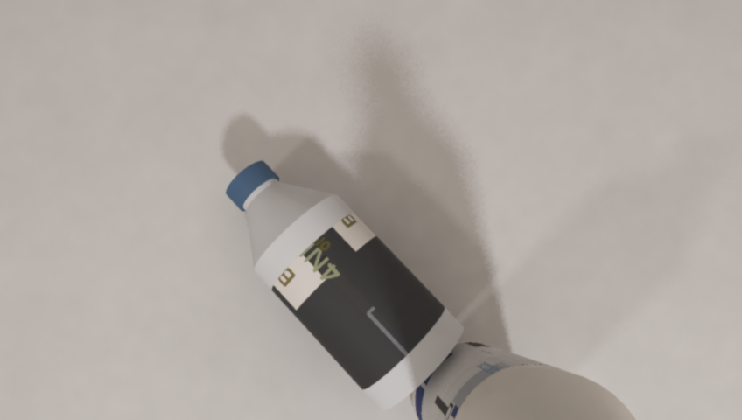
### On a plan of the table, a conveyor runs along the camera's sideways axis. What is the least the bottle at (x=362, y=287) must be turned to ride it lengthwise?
about 46 degrees

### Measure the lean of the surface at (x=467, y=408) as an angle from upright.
about 0 degrees

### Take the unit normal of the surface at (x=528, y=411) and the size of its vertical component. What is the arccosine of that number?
about 62 degrees

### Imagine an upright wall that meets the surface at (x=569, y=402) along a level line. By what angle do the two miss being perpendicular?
about 62 degrees

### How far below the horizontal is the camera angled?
about 79 degrees

